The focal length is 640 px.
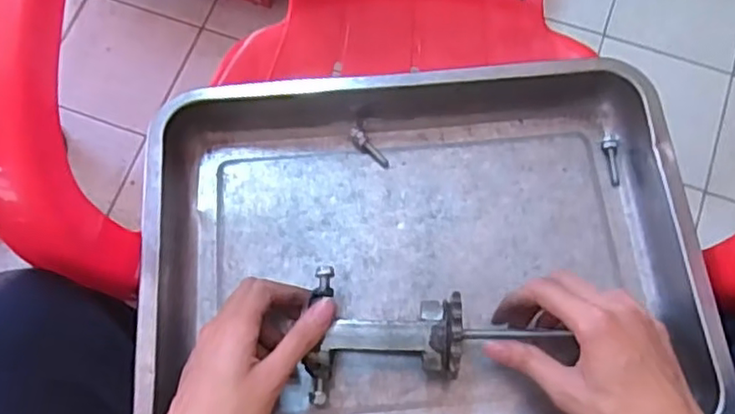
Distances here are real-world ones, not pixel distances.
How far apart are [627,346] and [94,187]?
33.70 inches

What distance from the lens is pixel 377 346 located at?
42.5cm

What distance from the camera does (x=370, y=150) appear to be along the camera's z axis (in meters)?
0.530

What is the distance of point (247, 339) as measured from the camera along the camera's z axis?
404 mm

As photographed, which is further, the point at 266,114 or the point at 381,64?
the point at 381,64

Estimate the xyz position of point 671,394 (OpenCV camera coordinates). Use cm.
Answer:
(17.9, 11.0, 37.8)

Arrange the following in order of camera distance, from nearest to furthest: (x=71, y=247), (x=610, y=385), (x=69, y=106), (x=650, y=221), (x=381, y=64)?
1. (x=610, y=385)
2. (x=71, y=247)
3. (x=650, y=221)
4. (x=381, y=64)
5. (x=69, y=106)

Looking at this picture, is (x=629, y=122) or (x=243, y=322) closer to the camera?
(x=243, y=322)

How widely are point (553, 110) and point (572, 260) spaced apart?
0.418 ft

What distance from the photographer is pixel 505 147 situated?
1.743ft

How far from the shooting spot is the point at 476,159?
20.76 inches

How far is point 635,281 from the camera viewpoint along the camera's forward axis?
0.483 m

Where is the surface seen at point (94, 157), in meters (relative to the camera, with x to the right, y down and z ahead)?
(-0.421, -0.076, 0.997)

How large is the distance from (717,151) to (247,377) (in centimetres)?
83.8

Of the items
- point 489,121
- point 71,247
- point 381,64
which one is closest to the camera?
point 71,247

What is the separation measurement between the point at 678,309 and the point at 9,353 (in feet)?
1.448

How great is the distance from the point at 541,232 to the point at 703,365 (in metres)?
0.143

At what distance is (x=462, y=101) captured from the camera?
53.4cm

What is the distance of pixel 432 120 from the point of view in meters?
0.546

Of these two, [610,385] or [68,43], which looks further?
[68,43]

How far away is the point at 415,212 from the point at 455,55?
0.594 ft

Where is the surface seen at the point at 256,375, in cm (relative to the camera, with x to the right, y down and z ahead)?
(-6.8, 10.3, 39.4)

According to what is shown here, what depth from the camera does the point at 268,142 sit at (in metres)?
0.541
